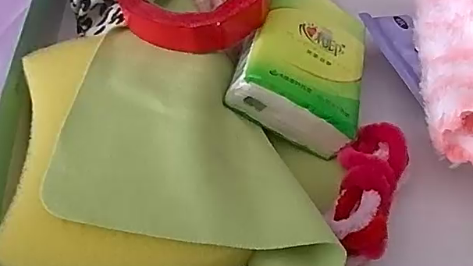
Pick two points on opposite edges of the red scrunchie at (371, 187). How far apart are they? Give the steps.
Actual span ≈ 1.9 cm
Opposite edges: (340, 182), (395, 196)
Apparent span = sqrt((395 - 340)^2 + (196 - 182)^2) = 57 px
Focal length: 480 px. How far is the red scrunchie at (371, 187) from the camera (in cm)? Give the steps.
Depth = focal length * actual span / apparent span = 480 * 1.9 / 57 = 16.0 cm
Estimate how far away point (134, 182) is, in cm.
13.8
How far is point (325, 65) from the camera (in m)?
0.170
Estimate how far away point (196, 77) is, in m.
0.161
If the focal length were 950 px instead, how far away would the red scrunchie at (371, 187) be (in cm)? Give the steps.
Depth = focal length * actual span / apparent span = 950 * 1.9 / 57 = 31.7 cm
